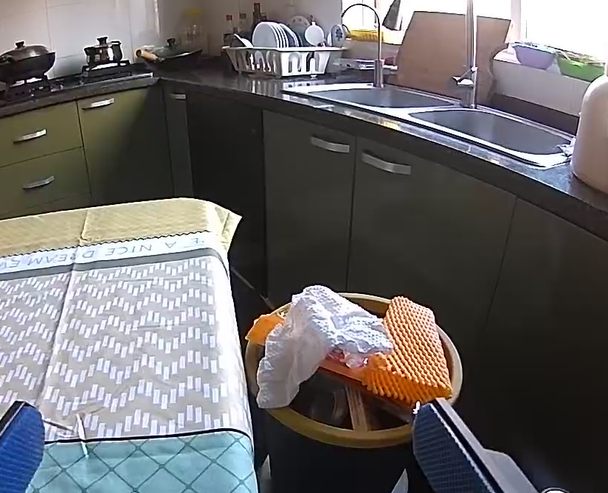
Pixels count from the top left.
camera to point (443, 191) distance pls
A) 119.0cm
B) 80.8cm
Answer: B
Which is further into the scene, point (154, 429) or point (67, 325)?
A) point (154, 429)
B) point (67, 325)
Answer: B
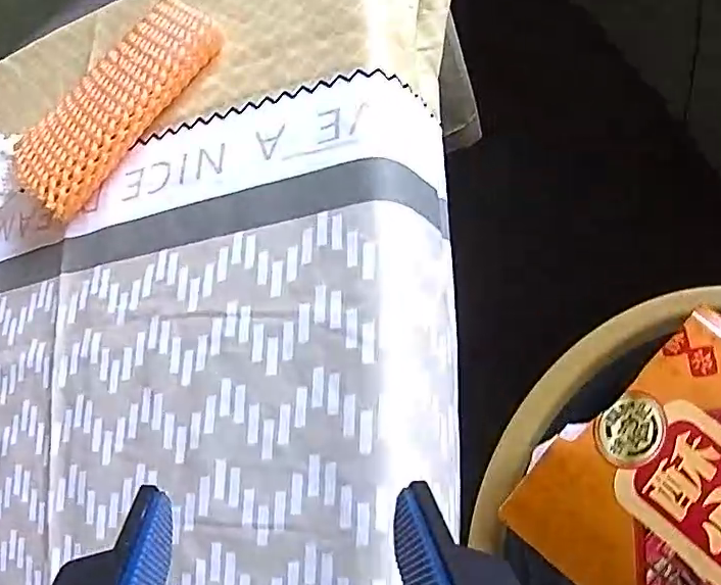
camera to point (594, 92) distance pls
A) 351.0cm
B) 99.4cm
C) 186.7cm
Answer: B
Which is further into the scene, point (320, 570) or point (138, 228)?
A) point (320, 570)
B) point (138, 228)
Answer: B
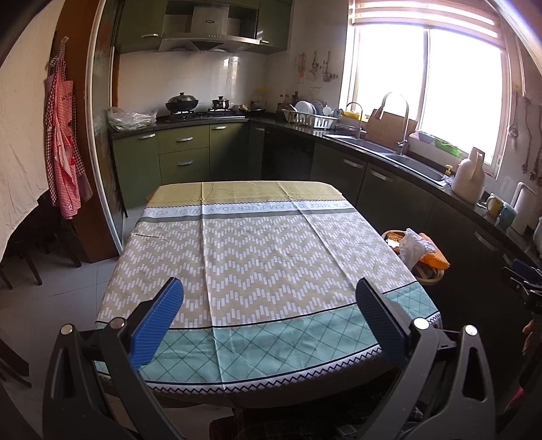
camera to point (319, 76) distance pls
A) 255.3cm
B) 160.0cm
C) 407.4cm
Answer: B
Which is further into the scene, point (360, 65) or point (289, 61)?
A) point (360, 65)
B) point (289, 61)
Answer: B
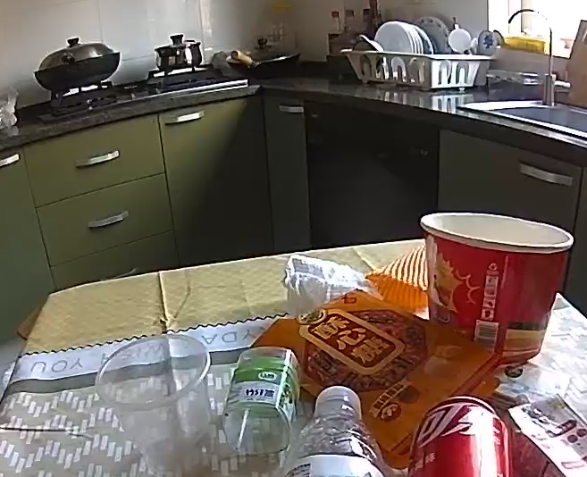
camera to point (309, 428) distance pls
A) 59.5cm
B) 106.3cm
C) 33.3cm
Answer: C
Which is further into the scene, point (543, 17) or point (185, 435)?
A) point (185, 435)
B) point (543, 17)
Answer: B
